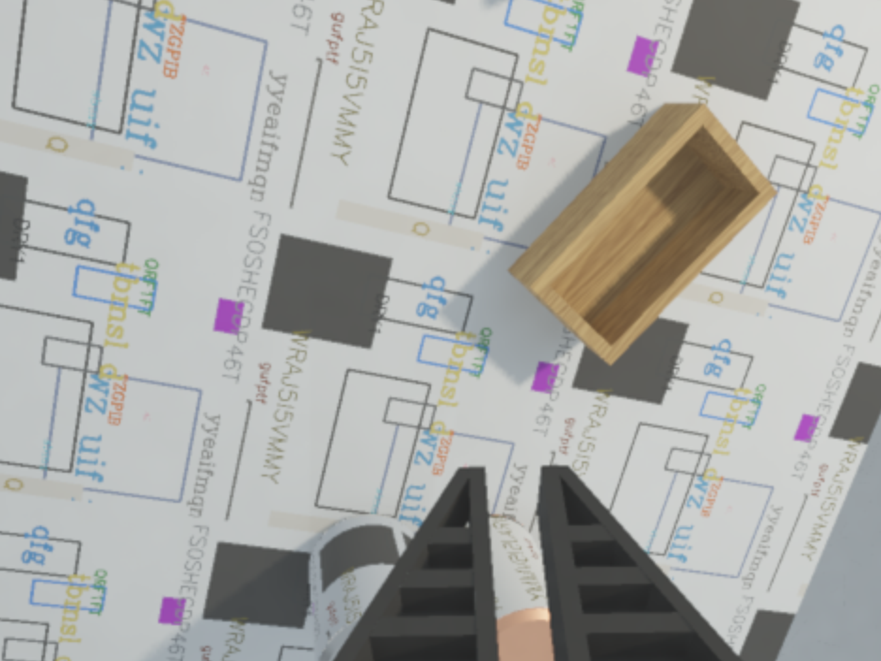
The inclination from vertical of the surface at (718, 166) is 1°.
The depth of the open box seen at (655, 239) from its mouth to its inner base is 3.9 centimetres.
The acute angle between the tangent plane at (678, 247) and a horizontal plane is 89°.
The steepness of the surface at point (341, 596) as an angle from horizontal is 90°.
